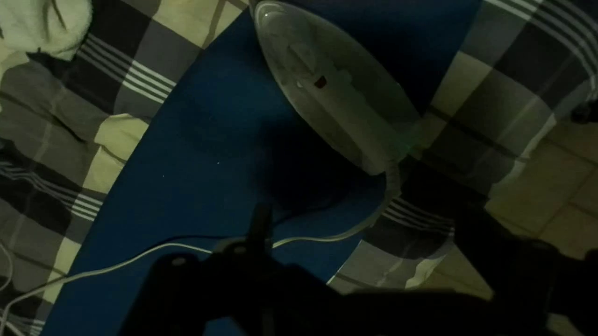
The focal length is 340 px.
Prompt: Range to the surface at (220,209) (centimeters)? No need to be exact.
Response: about 51 centimeters

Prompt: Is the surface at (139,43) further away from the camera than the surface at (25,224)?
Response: no

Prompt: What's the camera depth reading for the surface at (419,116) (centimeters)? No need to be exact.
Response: about 45 centimeters

